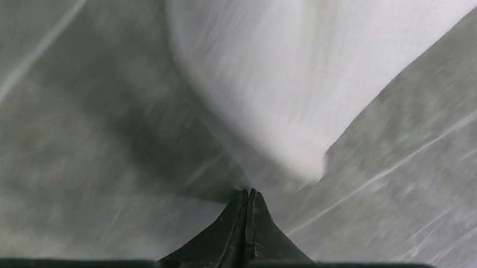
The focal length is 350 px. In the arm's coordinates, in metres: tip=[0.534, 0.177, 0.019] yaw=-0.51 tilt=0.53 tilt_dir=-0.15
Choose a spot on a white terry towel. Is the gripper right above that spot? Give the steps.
White terry towel: pixel (292, 33)
Going straight down, the gripper lands at: (246, 195)
Error right in the image ≈ 0.017 m
Error up in the image ≈ 0.069 m
Image right, in the arm's axes = (cos(yaw), sin(yaw)) = (cos(-0.51), sin(-0.51)) = (0.873, -0.488)
Image up, in the arm's axes = (-sin(yaw), cos(yaw)) = (0.488, 0.873)
Move = error right × image right + error up × image up = 0.017 × (0.873, -0.488) + 0.069 × (0.488, 0.873) = (0.049, 0.052) m
Goal = tip + move = (0.534, 0.177) + (0.049, 0.052) = (0.583, 0.229) m
Distance to move = √(0.049² + 0.052²) = 0.071 m
Lined up (within 0.02 m)? 0.071 ≥ 0.02, so no
